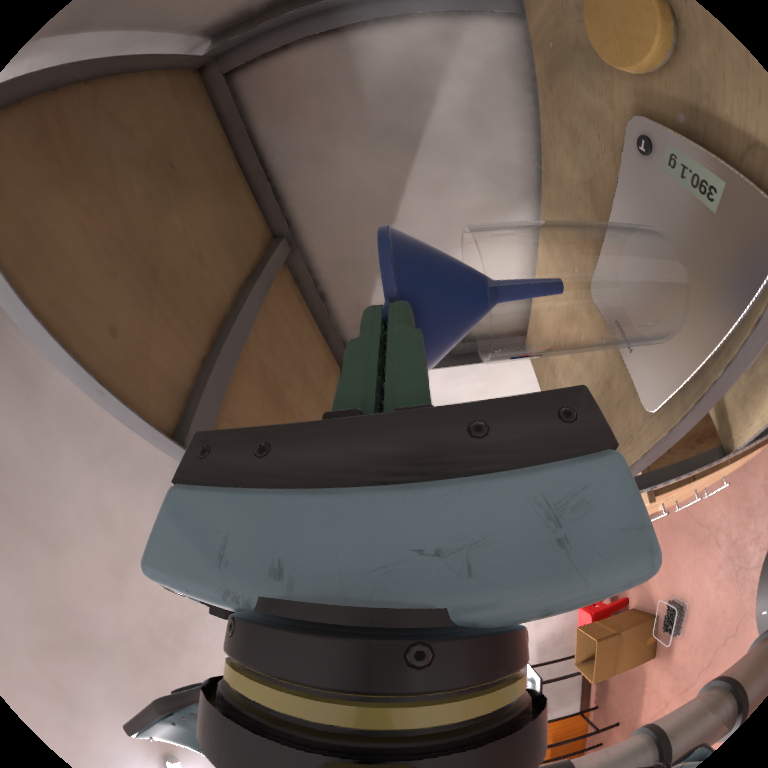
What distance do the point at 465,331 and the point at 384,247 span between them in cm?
7.6

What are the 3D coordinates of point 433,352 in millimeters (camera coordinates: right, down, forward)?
(30, -19, 179)

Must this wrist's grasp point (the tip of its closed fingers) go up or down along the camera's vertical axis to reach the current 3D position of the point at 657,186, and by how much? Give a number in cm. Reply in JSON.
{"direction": "up", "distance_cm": 11.7}

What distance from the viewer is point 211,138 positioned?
262 millimetres

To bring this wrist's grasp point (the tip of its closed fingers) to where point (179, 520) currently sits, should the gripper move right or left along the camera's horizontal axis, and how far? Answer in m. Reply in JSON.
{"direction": "left", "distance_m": 0.051}

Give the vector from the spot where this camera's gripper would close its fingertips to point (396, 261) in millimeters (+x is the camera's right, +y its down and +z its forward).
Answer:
(4, -34, 3)

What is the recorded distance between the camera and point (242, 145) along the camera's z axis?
31.0 cm

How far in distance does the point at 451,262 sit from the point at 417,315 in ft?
0.16

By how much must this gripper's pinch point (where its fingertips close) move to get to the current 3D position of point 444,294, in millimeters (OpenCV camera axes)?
(32, -19, 15)

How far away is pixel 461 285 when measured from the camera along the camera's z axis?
0.17 m

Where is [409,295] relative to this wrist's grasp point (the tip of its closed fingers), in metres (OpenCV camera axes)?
(0.011, -0.015, 0.004)

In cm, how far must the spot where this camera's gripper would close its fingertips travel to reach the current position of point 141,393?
22.0

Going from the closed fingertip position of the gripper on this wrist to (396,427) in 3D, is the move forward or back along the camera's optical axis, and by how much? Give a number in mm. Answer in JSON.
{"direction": "back", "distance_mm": 84}

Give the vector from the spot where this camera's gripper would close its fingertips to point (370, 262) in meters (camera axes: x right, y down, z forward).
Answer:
(-0.028, -0.191, 0.369)

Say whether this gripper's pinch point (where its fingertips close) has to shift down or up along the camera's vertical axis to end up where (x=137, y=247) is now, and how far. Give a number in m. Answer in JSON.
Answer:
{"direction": "up", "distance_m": 0.093}

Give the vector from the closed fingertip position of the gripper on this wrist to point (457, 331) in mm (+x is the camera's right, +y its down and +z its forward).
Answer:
(43, 0, 32)

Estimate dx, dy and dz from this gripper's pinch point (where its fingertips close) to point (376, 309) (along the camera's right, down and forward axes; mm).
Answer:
(-7, -3, -10)

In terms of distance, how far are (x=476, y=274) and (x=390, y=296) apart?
7.0 centimetres

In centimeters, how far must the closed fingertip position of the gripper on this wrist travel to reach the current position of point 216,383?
21.7

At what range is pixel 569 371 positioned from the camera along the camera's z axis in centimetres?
41.7
